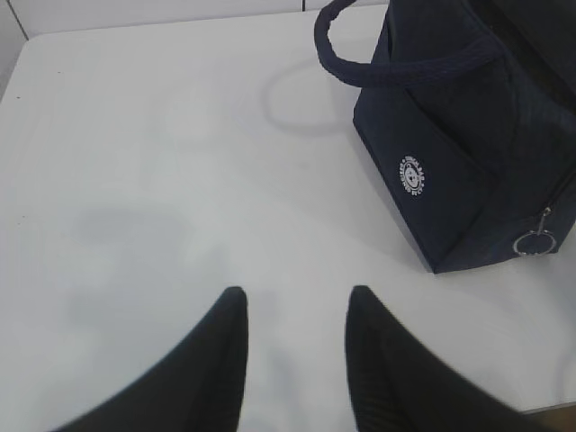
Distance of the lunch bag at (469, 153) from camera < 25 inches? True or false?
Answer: True.
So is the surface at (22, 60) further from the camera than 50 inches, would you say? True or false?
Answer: False.
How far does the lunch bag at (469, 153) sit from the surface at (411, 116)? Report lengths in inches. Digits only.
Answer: 2.9
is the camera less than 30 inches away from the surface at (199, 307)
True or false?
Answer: True.
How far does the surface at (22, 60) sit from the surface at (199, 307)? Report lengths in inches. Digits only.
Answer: 18.9
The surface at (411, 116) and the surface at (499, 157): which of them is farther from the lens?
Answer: surface at (411, 116)
